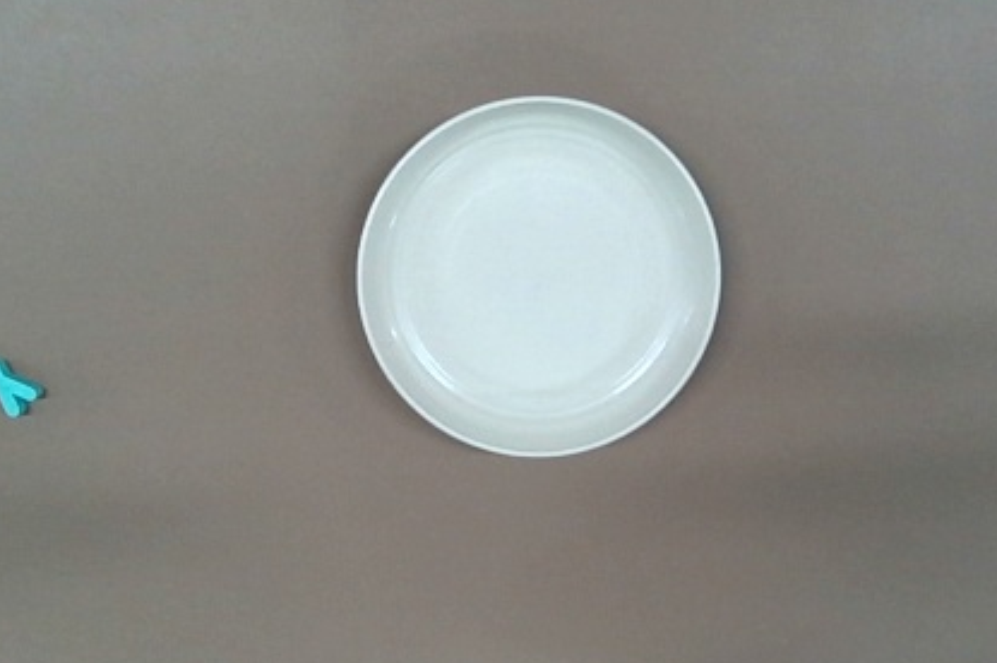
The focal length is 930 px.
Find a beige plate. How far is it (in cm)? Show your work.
Location: (539, 277)
Opposite edges: (356, 277), (721, 277)
Span in pixels = 721 - 356 = 365 px
Real span: about 20.0 cm
Distance from the camera = focal length * real span / span in pixels = 930 * 20.0 / 365 = 51.0 cm
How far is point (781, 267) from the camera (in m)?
0.531
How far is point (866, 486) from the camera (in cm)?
56.8
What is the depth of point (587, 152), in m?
0.503
